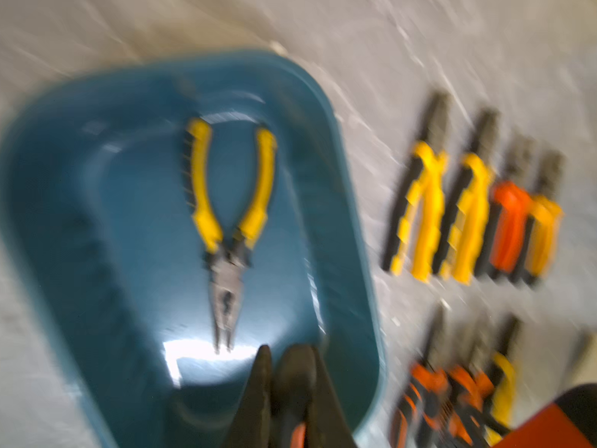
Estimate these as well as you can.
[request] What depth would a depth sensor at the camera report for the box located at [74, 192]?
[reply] 14.1 cm
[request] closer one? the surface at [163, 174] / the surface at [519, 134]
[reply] The surface at [163, 174]
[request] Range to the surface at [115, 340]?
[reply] 15.1 cm
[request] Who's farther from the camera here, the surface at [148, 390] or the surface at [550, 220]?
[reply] The surface at [550, 220]
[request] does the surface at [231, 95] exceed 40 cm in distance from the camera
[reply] No
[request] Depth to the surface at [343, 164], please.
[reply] 15.5 cm
